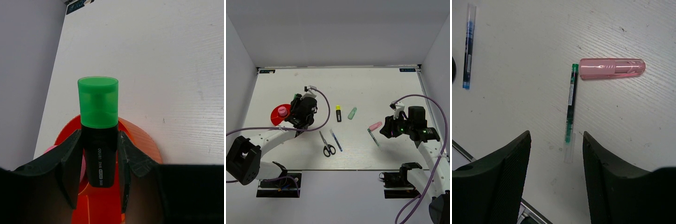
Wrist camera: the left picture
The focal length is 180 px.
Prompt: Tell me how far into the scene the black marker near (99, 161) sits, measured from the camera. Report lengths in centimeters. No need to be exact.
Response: 14

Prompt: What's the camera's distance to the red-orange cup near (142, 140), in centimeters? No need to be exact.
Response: 22

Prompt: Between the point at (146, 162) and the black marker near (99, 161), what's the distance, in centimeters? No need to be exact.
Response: 6

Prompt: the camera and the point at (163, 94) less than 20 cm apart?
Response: no

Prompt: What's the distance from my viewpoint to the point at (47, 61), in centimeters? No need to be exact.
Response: 53

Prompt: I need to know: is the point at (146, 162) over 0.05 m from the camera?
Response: yes

